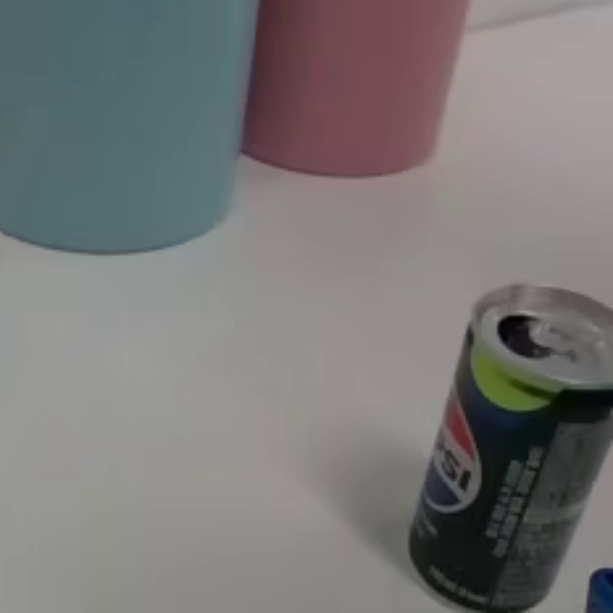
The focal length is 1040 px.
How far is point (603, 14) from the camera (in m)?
0.912
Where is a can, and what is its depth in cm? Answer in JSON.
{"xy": [535, 398], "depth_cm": 30.0}
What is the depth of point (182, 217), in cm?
53.3
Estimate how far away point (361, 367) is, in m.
0.467
